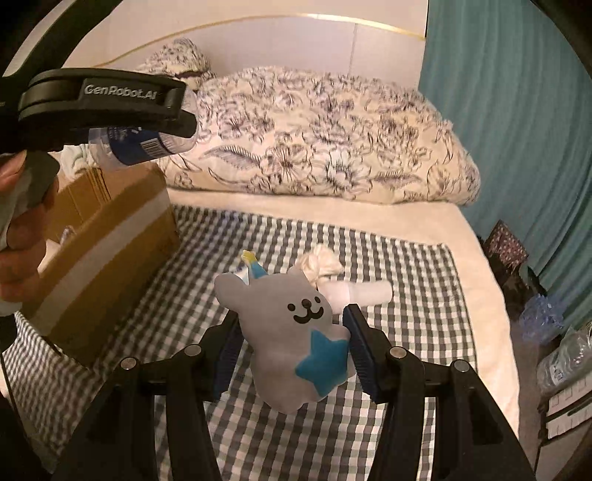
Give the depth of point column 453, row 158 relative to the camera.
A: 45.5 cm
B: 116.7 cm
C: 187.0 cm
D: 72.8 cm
A
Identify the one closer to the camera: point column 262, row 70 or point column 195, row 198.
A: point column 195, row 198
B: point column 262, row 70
A
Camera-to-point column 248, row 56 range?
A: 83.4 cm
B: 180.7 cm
A
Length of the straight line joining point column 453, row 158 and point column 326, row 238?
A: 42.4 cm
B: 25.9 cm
A
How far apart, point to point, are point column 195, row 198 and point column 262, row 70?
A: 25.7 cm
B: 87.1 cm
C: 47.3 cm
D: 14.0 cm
C
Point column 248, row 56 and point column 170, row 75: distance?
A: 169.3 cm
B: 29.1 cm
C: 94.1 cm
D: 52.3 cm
D
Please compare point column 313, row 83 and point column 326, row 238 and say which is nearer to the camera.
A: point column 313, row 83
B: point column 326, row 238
B
